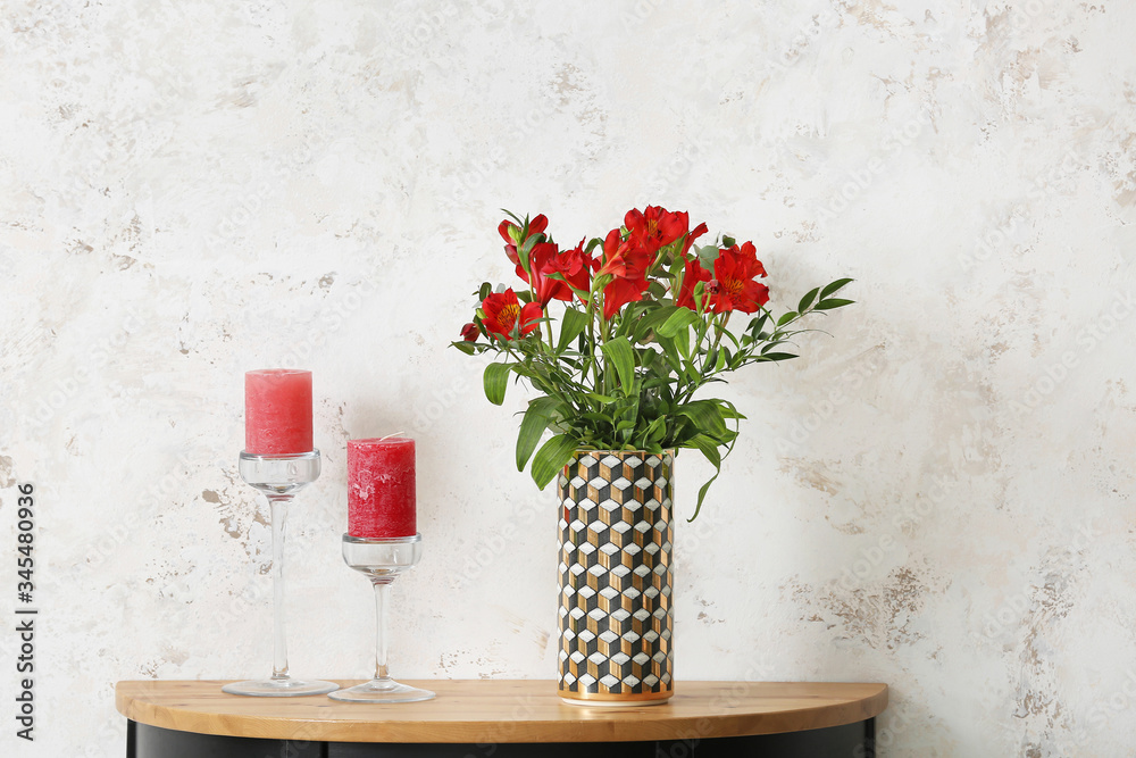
the red pillar candle at (381, 488) distance from lens ... 1.43 m.
measured depth of the candle holder at (278, 496) ... 1.48 m.
Euclidean the patterned vase at (616, 577)–the bouquet of flowers at (631, 335) ... 0.25 m.
spatial distance the half-round table top at (507, 714) to the candle holder at (278, 496) ... 0.35 m.
